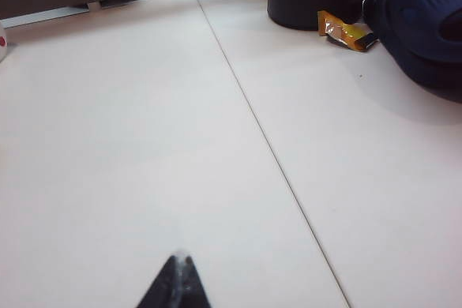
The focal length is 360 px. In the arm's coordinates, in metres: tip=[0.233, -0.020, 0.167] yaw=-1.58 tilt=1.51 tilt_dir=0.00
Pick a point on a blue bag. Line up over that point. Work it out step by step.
Blue bag: at (422, 16)
Going straight down, the gripper lands: below the image
Error right in the image ≈ 0.203 m
Error up in the image ≈ 0.302 m
Image right, in the arm's axes = (cos(yaw), sin(yaw)) = (cos(-1.58), sin(-1.58)) = (-0.009, -1.000)
Image up, in the arm's axes = (-sin(yaw), cos(yaw)) = (1.000, -0.009)
Move = error right × image right + error up × image up = 0.203 × (-0.009, -1.000) + 0.302 × (1.000, -0.009) = (0.300, -0.206) m
New position = tip + move = (0.233, -0.020) + (0.300, -0.206) = (0.533, -0.226) m
Length of the move = √(0.300² + (-0.206)²) = 0.364 m
Lined up to begin with (within 0.02 m)? 0.364 ≥ 0.02, so no
